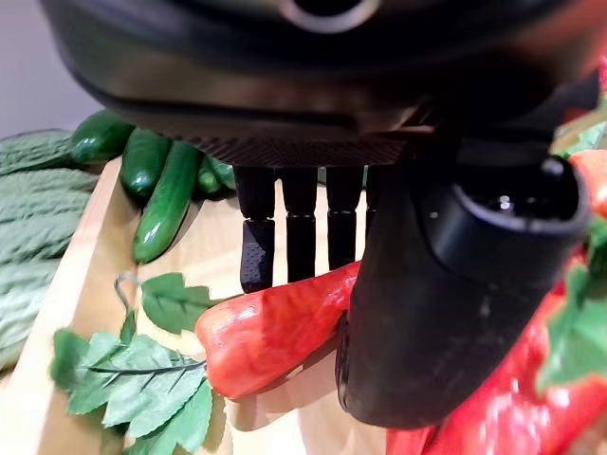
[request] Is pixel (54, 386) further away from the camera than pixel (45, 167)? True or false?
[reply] false
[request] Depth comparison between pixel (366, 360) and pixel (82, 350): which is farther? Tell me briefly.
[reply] I'd go with pixel (82, 350).
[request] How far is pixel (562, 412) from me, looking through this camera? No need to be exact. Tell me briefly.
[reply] It's roughly 0.09 m from the lens.
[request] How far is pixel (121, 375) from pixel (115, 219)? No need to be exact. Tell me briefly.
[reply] Roughly 0.13 m in a straight line.
